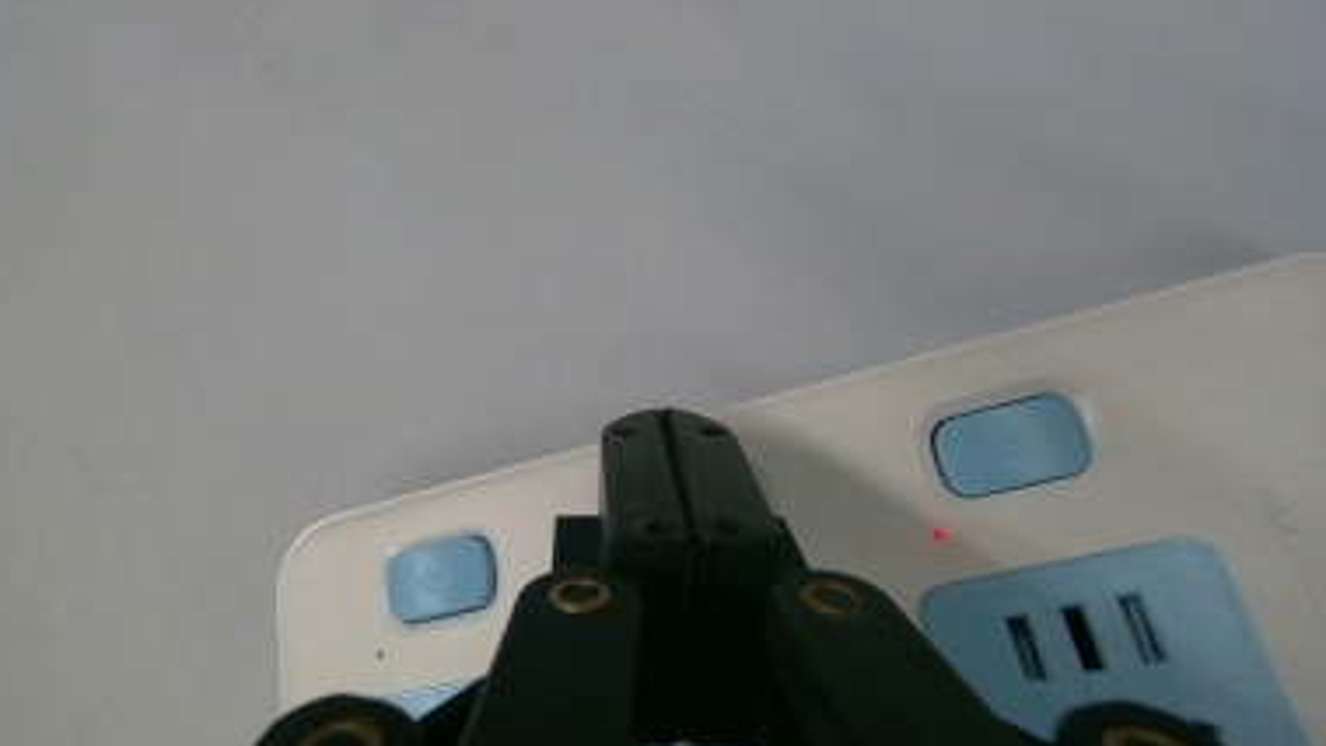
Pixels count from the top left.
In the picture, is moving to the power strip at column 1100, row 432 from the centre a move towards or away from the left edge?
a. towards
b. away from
b.
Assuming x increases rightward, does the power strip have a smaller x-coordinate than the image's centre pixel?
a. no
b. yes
a.
